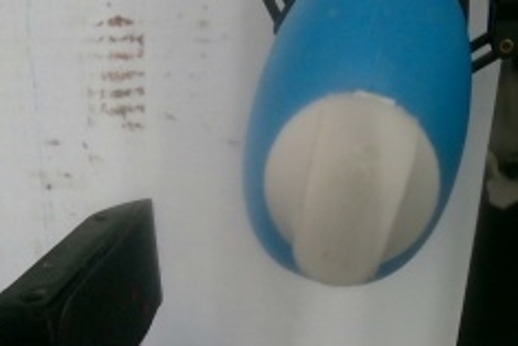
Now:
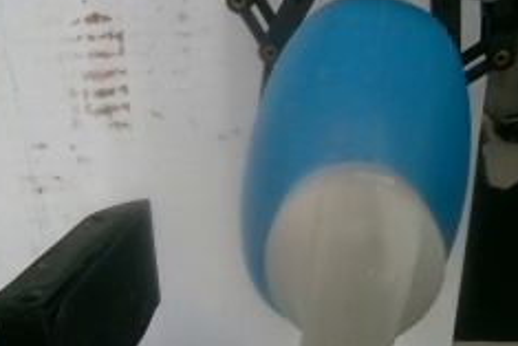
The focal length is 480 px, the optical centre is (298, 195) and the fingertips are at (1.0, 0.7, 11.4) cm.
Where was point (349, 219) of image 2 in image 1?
[347, 130]
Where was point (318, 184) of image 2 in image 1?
[319, 103]
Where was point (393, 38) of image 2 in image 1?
out of view
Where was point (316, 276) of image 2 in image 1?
[312, 180]
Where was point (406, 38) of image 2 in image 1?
out of view
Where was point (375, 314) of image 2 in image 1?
[367, 219]
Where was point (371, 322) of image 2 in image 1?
[363, 227]
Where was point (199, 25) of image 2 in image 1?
[218, 32]
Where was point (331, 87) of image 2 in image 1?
[338, 26]
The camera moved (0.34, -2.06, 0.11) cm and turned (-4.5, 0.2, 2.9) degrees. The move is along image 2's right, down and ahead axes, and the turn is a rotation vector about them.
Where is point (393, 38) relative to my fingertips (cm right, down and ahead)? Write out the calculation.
In image 1: out of view, so can't triangulate
Depth by eye: about 11.0 cm
Right of the camera = (x - centre x) * depth / focal length = (393 - 298) * 11.0 / 480 = 2.2 cm
Down from the camera = (y - centre y) * depth / focal length = (38 - 195) * 11.0 / 480 = -3.6 cm
From the fingertips = (right, down, depth) - fingertips = (2.2, -3.6, 11.0) - (1.0, 0.7, 11.4) = (1.2, -4.3, -0.4) cm
Is that point where the fingertips would close? no
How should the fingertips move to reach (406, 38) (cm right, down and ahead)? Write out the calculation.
In image 1: out of view, so can't triangulate
Depth by eye: about 11.1 cm
Right of the camera = (x - centre x) * depth / focal length = (406 - 298) * 11.1 / 480 = 2.5 cm
Down from the camera = (y - centre y) * depth / focal length = (38 - 195) * 11.1 / 480 = -3.6 cm
From the fingertips = (right, down, depth) - fingertips = (2.5, -3.6, 11.1) - (1.0, 0.7, 11.4) = (1.5, -4.3, -0.3) cm
Is that point where the fingertips would close? no
